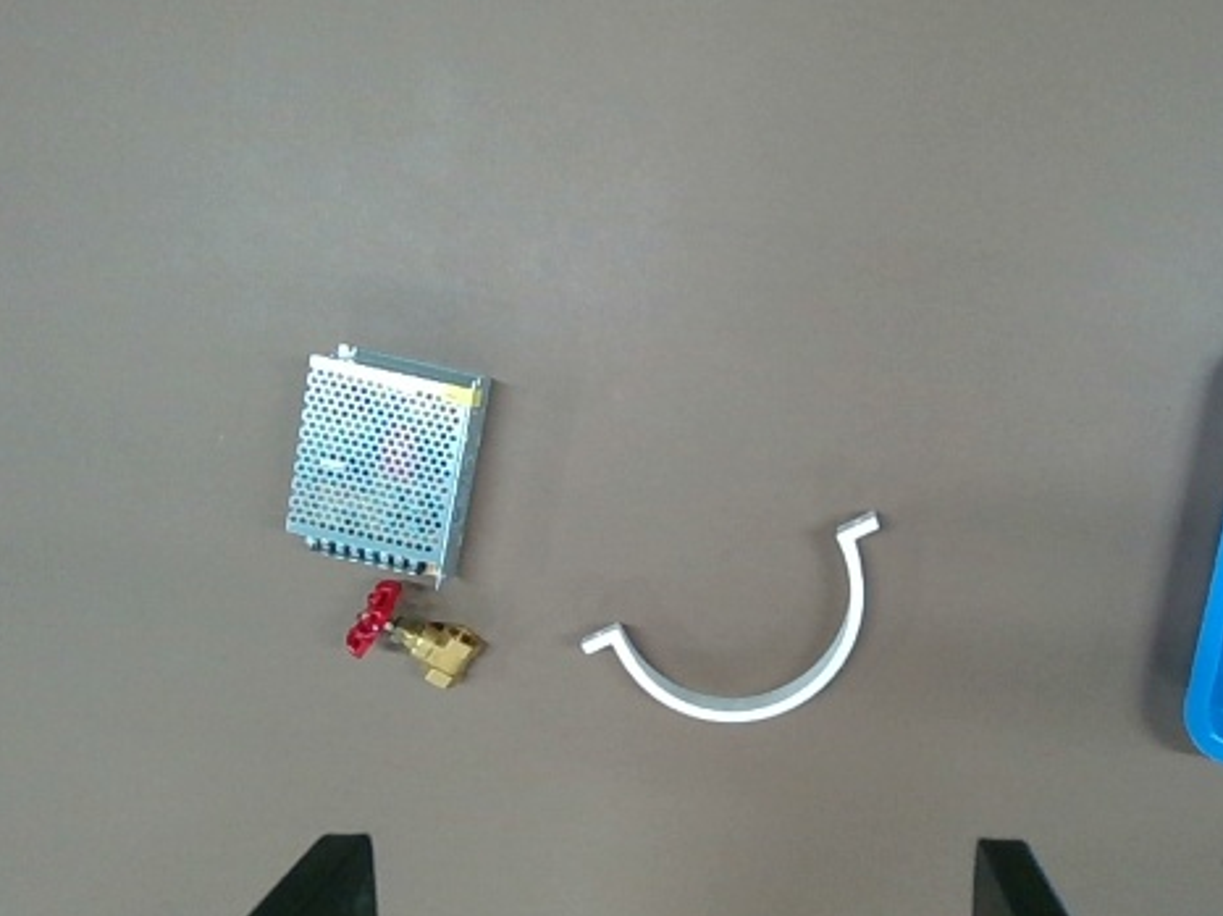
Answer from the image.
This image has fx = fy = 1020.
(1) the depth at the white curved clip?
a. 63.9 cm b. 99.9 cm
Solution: a
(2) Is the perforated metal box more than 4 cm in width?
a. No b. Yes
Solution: b
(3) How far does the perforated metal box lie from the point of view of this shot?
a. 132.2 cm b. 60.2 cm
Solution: b
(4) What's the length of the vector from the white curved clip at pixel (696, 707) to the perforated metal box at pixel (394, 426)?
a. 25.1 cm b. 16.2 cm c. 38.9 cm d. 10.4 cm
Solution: a
